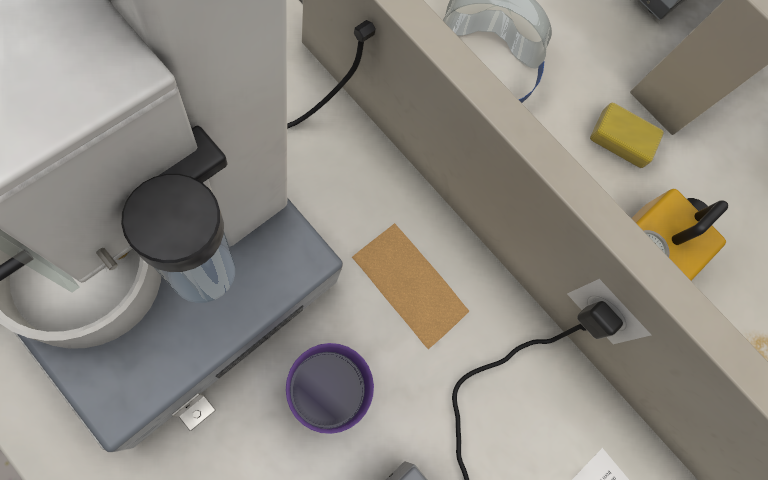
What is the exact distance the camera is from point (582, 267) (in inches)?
25.17

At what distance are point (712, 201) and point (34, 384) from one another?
919 mm

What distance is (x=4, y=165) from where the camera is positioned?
0.878ft

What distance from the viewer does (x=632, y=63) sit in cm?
91.7

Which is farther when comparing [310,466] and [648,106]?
[648,106]

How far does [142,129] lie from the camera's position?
308 millimetres

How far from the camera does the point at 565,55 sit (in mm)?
902

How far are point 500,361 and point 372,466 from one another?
201 millimetres

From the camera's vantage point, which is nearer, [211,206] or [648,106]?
[211,206]

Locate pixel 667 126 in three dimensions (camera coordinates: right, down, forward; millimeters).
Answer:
(422, -169, 883)

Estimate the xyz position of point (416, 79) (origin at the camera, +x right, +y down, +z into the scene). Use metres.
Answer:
(0.036, -0.179, 0.661)

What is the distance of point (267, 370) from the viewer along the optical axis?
702 mm

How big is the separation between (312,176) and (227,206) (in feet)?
0.867

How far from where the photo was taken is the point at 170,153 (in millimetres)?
349

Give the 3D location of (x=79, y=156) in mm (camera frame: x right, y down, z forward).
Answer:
(-148, -41, 289)

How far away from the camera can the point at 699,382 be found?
1.985 feet

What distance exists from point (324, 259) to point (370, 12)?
274 millimetres

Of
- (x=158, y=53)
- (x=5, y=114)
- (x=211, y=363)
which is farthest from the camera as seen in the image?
(x=211, y=363)

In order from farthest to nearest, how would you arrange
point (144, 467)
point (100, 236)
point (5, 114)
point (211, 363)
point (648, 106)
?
point (648, 106), point (144, 467), point (211, 363), point (100, 236), point (5, 114)

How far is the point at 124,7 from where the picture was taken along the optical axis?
0.936ft

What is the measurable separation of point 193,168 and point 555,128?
2.062ft

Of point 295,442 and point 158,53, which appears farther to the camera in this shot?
point 295,442

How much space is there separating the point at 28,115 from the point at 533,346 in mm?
633
